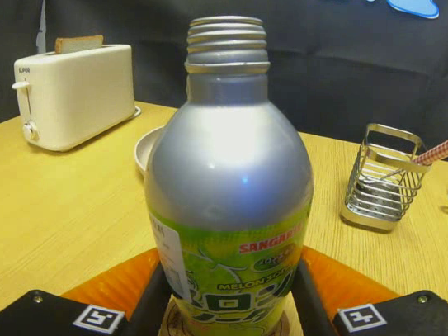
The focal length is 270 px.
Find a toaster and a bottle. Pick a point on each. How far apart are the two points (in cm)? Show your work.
Toaster: pixel (75, 94), depth ≈ 35.9 cm
Bottle: pixel (227, 181), depth ≈ 7.5 cm
Offset across the image ≈ 26.0 cm
Depth offset = 35.9 - 7.5 = 28.4 cm
Total distance = √(offset across the image² + depth offset²) = √(26.0² + 28.4²) = 38.5 cm
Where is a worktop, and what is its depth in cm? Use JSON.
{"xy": [14, 215], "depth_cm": 21.7}
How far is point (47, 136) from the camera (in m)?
0.34
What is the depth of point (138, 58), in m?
0.70
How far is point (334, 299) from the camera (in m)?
0.08
